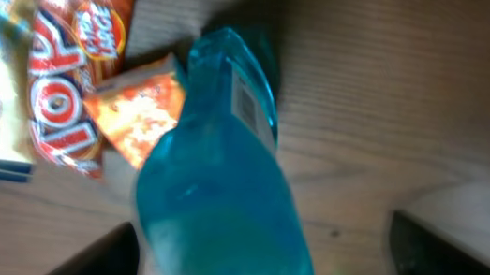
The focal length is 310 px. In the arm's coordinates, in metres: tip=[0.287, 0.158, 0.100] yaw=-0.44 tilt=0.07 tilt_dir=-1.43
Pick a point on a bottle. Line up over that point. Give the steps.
Bottle: pixel (221, 225)
Going straight down, the gripper lands at: (249, 103)
Error right in the picture ~ -0.008 m
Error up in the picture ~ 0.023 m (measured in the arm's xy plane; from this camera angle, the point appears below the landing spot)
Picture right, in the arm's axes = (cos(yaw), sin(yaw)) = (cos(-0.44), sin(-0.44)) = (0.905, -0.426)
Picture up, in the arm's axes = (-sin(yaw), cos(yaw)) = (0.426, 0.905)
Move = error right * picture right + error up * picture up = -0.008 * (0.905, -0.426) + 0.023 * (0.426, 0.905) = (0.003, 0.024) m
Goal = tip + move = (0.287, 0.158) + (0.003, 0.024) = (0.290, 0.182) m
Distance to move = sqrt(0.003**2 + 0.024**2) = 0.024 m
Lined up before moving (within 0.02 m)? 0.024 >= 0.02, so no
